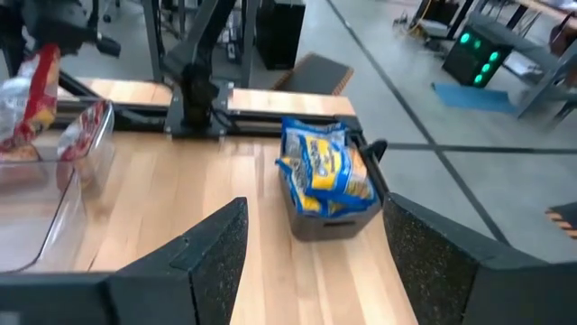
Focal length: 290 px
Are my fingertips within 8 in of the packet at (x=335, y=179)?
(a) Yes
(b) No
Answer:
b
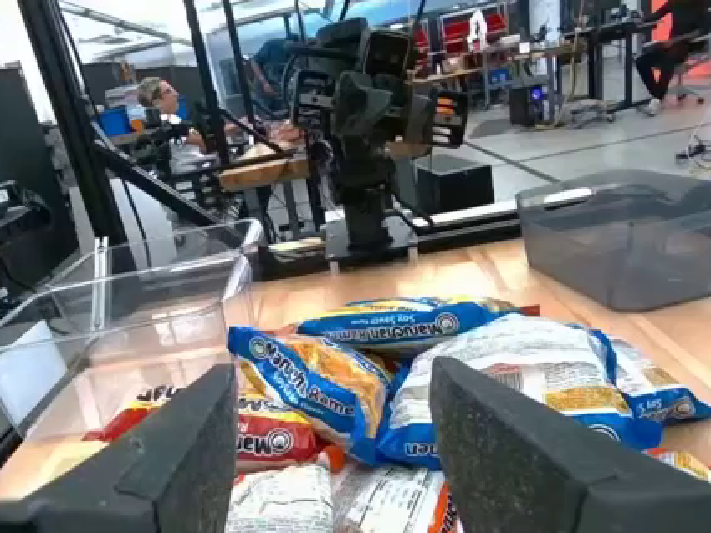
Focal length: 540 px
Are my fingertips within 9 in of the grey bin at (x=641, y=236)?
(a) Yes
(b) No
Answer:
b
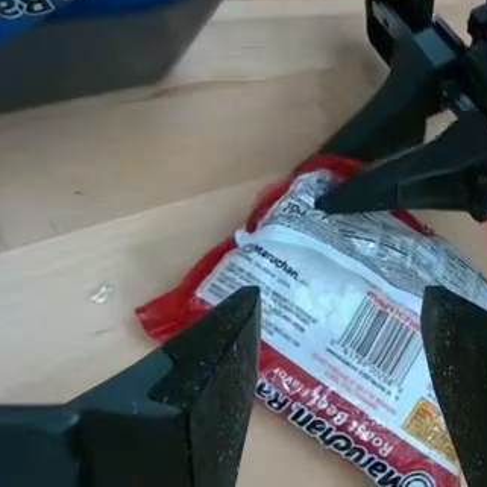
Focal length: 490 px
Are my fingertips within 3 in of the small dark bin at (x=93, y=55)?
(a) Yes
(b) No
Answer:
b
